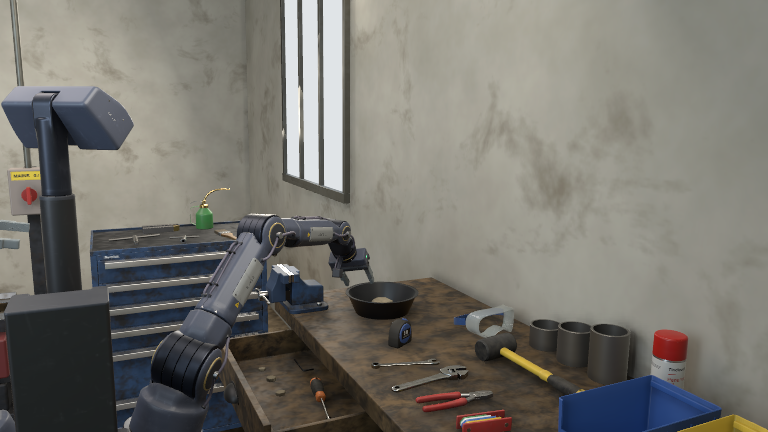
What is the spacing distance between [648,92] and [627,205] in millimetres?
266

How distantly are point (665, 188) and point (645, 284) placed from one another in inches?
9.09

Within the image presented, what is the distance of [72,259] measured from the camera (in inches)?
39.11

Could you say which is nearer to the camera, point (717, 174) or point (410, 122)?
point (717, 174)

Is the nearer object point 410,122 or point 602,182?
point 602,182

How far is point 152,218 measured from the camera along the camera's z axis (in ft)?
15.68

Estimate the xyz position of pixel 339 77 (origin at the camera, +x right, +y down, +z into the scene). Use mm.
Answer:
(-226, -702, 3033)

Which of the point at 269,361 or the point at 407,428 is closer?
the point at 407,428

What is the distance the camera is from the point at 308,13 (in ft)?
11.16

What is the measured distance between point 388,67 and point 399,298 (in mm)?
1069

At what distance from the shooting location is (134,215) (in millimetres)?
4719

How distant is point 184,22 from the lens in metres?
4.65

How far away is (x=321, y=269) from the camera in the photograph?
3508 mm

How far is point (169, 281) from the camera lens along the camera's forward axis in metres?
2.39

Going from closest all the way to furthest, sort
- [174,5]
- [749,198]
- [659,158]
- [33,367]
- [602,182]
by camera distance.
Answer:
1. [33,367]
2. [749,198]
3. [659,158]
4. [602,182]
5. [174,5]

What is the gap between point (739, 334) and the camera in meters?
1.19

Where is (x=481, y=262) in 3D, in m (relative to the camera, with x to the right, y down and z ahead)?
(0.326, 0.156, 2.002)

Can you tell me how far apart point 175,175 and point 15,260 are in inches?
50.90

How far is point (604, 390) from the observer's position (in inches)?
43.80

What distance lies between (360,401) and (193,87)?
3.95m

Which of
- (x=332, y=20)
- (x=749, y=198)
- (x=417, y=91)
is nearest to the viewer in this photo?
(x=749, y=198)

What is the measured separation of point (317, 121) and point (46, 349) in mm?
2626

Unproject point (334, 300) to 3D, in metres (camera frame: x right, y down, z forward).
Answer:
(-0.166, 0.284, 2.009)
